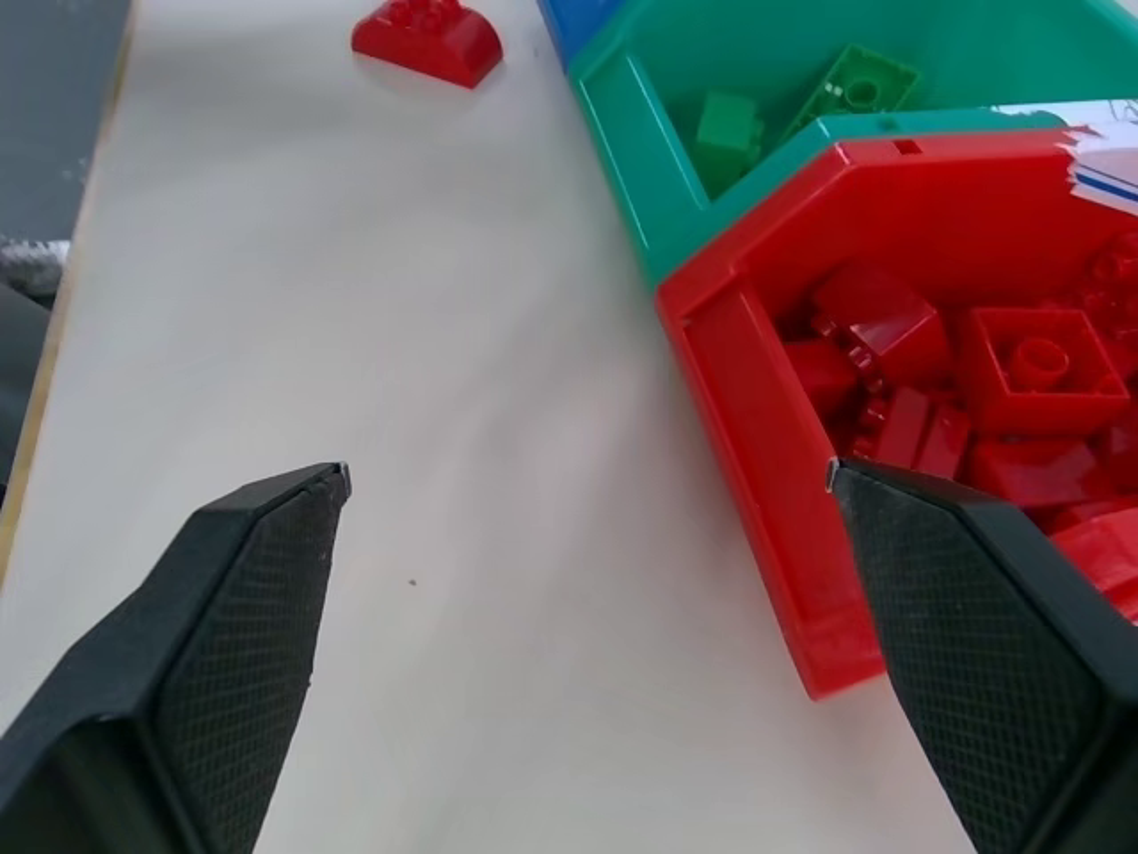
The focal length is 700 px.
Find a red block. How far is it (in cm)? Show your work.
Position in the image: (1037, 374)
Edges: (959, 371), (1115, 371)
Span in the image = 1115 − 959 = 156 px
Actual span ≈ 3.9 cm
Distance from the camera = focal length × actual span ÷ span in the image = 700 × 3.9 ÷ 156 = 17.5 cm
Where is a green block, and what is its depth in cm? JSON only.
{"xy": [729, 137], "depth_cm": 24.6}
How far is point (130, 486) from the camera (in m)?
0.192
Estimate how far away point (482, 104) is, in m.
0.306
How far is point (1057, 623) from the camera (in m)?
0.060
